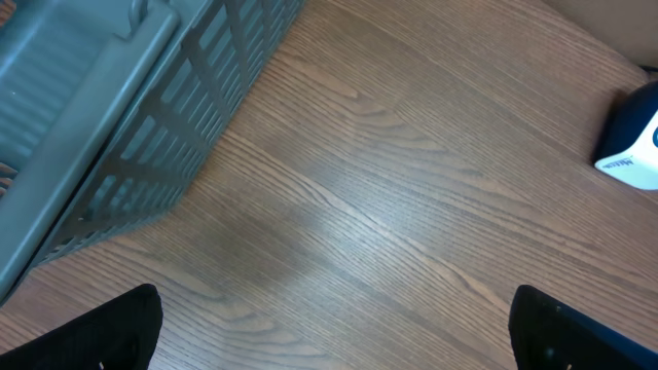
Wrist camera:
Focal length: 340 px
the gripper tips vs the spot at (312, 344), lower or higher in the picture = Higher
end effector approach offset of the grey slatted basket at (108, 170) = 7.4 centimeters
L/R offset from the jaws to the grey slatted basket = Left by 10.5 centimeters
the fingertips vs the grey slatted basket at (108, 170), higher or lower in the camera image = Lower
